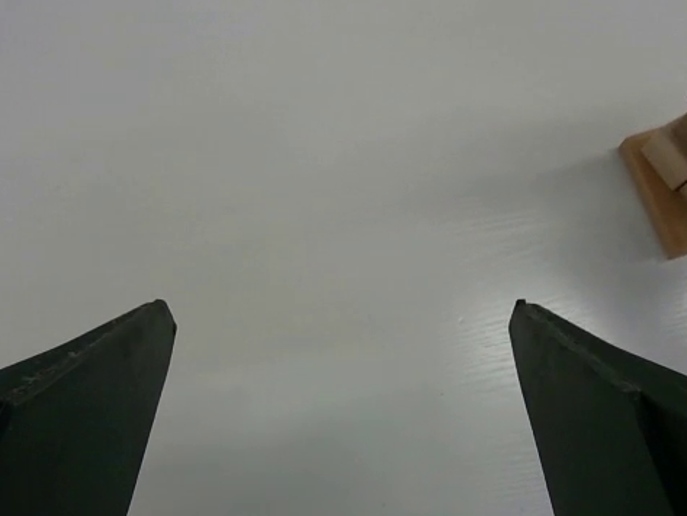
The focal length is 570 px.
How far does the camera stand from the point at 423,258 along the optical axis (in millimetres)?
337

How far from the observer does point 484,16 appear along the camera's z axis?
14.62 inches

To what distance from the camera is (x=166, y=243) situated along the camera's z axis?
0.361 metres

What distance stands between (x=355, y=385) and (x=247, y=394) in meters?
0.062

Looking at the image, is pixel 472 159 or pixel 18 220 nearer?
pixel 472 159

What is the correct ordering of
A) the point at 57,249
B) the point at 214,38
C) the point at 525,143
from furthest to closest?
the point at 214,38 → the point at 57,249 → the point at 525,143

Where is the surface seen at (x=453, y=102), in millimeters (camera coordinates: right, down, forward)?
(71, -99, 359)

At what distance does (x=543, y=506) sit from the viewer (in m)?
0.295

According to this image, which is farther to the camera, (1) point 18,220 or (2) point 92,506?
(1) point 18,220

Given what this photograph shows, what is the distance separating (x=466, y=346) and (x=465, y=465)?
0.209 ft

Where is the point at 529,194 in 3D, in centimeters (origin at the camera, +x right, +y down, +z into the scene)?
(11.2, -3.8, 33.7)

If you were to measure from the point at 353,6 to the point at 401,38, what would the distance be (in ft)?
0.141

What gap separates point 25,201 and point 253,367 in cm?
19.4

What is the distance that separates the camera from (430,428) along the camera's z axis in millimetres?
313

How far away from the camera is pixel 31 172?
38.7cm

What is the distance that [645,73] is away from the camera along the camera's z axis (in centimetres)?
34.6

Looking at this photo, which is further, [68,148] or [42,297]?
[68,148]

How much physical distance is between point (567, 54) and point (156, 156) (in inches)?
10.85

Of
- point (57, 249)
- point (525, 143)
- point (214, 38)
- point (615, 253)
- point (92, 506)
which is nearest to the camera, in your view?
point (92, 506)

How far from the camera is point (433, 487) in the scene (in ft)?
1.001

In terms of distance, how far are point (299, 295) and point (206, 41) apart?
0.636 feet

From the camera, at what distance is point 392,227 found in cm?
34.4

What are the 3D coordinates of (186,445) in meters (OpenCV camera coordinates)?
(-0.089, 0.107, 0.329)
